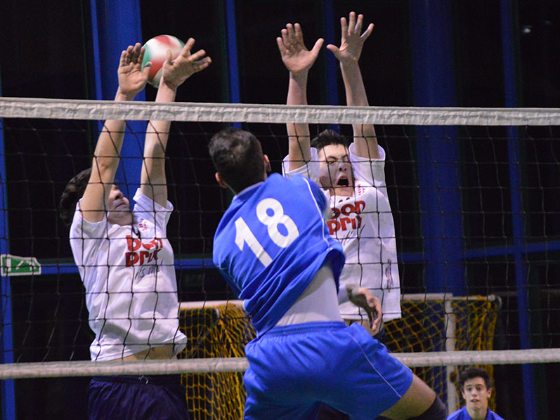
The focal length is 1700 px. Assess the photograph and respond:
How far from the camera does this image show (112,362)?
8243 millimetres

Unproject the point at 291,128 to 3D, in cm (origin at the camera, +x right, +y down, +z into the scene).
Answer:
(6, -44, 915)

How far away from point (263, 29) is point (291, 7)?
422 millimetres

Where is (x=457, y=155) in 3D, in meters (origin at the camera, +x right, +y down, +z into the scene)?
(1.68, -0.52, 16.11)

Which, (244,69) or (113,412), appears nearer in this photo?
(113,412)

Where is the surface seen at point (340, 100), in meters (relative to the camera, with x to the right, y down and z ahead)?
(0.59, -1.07, 16.44)

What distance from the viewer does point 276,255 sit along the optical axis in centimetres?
652

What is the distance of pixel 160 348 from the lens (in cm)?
863

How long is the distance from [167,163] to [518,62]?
3254mm

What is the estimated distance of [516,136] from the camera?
15.3 meters

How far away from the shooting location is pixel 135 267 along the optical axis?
28.4 ft

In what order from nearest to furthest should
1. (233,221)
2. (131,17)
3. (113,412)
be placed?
(233,221)
(113,412)
(131,17)

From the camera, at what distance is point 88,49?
1449 cm

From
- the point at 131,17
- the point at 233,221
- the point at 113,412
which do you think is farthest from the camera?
the point at 131,17

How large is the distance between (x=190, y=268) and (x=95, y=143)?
1340 millimetres

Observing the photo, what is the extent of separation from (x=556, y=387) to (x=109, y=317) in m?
6.55

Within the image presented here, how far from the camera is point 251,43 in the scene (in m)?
15.8

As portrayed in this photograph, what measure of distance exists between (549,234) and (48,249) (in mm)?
4241

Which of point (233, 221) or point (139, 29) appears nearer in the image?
point (233, 221)

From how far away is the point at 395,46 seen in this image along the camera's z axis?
1678 cm

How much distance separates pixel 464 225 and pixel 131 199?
371 cm

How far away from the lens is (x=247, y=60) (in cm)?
1577
